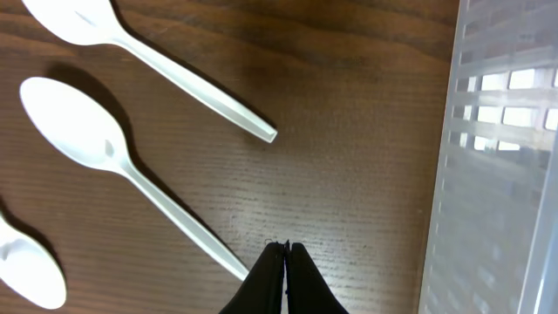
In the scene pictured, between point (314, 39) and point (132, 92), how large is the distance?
10.9 centimetres

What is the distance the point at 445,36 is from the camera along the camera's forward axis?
153 millimetres

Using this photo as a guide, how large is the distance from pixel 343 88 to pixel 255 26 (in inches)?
2.35

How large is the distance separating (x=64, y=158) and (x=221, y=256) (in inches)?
4.54

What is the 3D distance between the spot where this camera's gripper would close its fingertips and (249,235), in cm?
8.8

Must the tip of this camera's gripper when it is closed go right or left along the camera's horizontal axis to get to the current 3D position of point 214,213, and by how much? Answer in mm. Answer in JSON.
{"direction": "left", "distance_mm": 41}

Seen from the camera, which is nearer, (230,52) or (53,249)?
(230,52)

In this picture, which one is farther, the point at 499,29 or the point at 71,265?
the point at 71,265

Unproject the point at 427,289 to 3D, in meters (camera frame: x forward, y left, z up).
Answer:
(0.184, -0.096, -0.086)

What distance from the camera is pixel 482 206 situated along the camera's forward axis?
0.530 ft

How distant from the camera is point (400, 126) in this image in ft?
0.537

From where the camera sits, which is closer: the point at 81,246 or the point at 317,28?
the point at 317,28

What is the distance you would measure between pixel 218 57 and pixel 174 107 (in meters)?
0.039

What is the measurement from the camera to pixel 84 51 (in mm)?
160

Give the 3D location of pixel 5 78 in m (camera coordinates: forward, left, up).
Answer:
(0.164, 0.161, 0.046)

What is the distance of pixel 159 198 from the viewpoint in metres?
0.173

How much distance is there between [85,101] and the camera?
15.6 centimetres

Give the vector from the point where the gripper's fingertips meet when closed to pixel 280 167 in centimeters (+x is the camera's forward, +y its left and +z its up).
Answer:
(7.5, 0.0, 2.8)

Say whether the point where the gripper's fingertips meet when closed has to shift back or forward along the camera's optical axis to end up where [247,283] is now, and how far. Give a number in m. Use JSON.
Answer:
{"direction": "back", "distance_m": 0.030}

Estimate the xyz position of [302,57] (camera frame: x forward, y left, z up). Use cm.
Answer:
(15.8, -1.2, 5.6)

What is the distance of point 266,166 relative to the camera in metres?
0.170

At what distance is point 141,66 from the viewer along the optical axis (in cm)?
16.1

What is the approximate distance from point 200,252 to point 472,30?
0.675 ft

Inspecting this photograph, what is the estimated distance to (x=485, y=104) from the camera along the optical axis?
15.8 cm

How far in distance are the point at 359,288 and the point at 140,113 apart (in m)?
0.176
